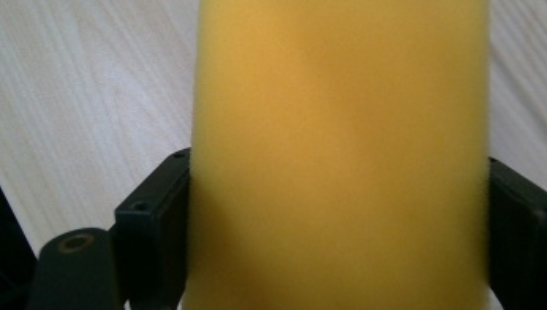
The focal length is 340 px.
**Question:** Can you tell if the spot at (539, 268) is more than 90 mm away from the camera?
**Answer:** nope

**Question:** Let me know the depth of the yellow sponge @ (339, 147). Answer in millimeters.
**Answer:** approx. 74 mm

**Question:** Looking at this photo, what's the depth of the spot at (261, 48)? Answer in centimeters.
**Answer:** approx. 7.4 cm

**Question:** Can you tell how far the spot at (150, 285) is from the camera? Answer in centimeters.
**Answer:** approx. 7.0 cm

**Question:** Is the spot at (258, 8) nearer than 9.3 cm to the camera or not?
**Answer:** yep

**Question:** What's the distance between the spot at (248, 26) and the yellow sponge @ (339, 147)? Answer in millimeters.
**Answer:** approx. 33 mm

